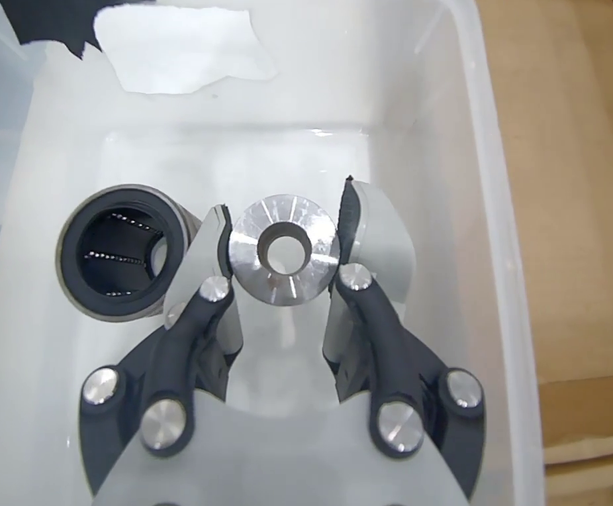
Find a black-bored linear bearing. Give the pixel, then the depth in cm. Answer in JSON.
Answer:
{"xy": [112, 259], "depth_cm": 13.2}

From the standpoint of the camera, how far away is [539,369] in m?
0.184

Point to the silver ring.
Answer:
(312, 242)

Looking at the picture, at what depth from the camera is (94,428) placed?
6.6 centimetres

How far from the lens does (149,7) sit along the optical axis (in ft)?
0.339

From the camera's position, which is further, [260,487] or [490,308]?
[490,308]

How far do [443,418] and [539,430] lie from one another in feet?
0.124

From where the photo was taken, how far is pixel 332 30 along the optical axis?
11.9 centimetres

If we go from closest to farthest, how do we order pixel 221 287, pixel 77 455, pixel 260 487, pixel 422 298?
1. pixel 260 487
2. pixel 221 287
3. pixel 422 298
4. pixel 77 455

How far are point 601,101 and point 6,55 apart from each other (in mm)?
352

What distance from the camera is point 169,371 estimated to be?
6.9 centimetres

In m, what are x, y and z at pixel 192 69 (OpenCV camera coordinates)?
(-0.056, -0.087, 0.138)

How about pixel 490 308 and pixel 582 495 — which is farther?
pixel 582 495

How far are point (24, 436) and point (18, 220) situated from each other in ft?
0.392

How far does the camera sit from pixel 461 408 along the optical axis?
7.1cm

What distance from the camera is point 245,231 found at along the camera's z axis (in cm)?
10.9

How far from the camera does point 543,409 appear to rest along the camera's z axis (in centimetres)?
15.3

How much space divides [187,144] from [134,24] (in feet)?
0.276

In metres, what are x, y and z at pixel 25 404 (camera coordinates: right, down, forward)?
(-0.155, 0.084, 0.172)
